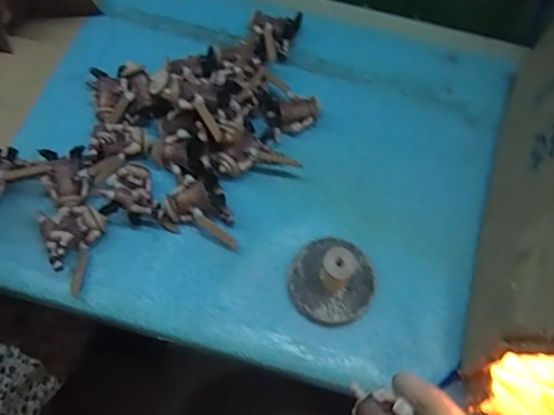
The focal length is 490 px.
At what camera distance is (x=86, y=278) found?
1.461 ft

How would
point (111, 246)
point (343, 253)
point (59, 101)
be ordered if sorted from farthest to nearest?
1. point (59, 101)
2. point (111, 246)
3. point (343, 253)

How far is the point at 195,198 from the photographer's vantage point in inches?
17.96

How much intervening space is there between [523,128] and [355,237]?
7.33 inches

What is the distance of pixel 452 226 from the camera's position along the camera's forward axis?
1.556 feet

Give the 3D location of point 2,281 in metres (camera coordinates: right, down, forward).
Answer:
(-0.250, 0.067, 0.444)

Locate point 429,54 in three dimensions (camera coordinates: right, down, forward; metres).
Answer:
(0.180, -0.181, 0.578)

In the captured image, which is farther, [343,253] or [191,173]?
[191,173]

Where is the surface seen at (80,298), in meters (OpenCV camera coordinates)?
(-0.176, 0.082, 0.437)

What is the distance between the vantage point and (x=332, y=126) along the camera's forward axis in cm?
52.4

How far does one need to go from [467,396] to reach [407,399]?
110mm

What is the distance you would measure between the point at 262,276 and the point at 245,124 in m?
0.16

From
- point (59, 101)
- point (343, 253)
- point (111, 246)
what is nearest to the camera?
point (343, 253)

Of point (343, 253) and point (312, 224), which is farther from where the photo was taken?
point (312, 224)

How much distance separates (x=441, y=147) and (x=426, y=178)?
4.4 centimetres

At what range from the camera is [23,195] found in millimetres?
479

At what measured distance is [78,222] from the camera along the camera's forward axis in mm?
449

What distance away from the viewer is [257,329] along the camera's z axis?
43.2cm

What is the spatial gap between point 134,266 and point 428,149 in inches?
12.55

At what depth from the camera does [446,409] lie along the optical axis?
30.9 centimetres

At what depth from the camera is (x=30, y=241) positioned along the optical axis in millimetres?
457

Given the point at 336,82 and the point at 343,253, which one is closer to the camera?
the point at 343,253

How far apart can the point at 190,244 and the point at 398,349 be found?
213 millimetres
